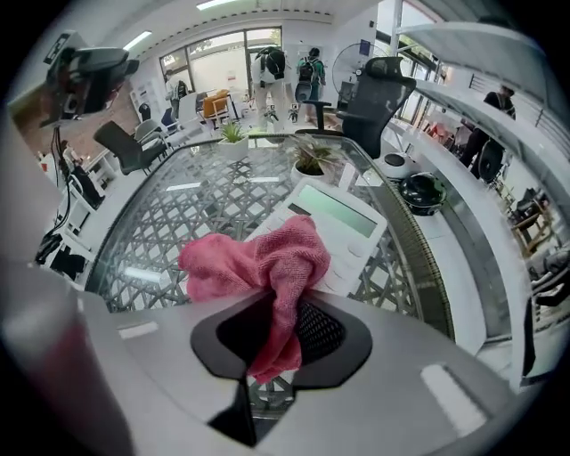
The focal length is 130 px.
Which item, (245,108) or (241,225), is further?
(245,108)

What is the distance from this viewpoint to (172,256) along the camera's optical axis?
0.16 meters

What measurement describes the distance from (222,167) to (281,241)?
0.934 feet

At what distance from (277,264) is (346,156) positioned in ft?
1.17

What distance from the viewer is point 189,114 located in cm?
122.6

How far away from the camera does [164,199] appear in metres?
0.23

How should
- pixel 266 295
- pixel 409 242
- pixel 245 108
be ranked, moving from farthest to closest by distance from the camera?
1. pixel 245 108
2. pixel 409 242
3. pixel 266 295

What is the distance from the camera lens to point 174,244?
0.568 ft

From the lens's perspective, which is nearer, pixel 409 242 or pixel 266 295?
pixel 266 295

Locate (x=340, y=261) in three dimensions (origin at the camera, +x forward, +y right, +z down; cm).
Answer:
(12.7, 5.5, 3.9)

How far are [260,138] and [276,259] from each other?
1.367 ft

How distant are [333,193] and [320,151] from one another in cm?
6.3

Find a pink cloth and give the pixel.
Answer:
(255, 263)

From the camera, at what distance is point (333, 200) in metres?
0.15

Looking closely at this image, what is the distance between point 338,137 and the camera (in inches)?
14.71

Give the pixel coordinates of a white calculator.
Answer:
(344, 223)

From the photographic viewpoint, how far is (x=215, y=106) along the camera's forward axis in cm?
177.3

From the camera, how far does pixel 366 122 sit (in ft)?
1.63

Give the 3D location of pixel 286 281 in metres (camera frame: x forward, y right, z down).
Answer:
(0.089, 0.000, 0.041)
